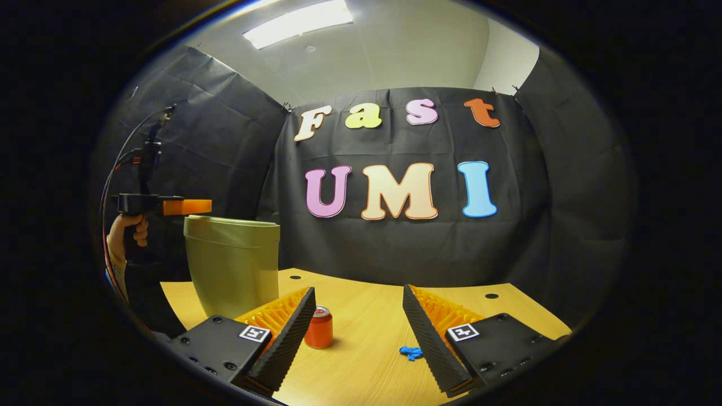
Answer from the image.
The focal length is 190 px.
Prompt: Distance, the spot at pixel (264, 177) to the spot at pixel (269, 173)? Use inches. Number only.
Response: 1.9

Prompt: What's farther from the viewpoint: the spot at pixel (269, 173) or the spot at pixel (207, 148)?
Response: spot at pixel (269, 173)

Prompt: Which of these two is further from the camera: the spot at pixel (266, 332), the spot at pixel (264, 177)?
Response: spot at pixel (264, 177)

Prompt: Estimate the camera's range to the spot at pixel (236, 189). Use inches. Number only.
Response: 37.7

Prompt: Let me know the depth of the spot at pixel (360, 97). Use inches. Number only.
Response: 38.7

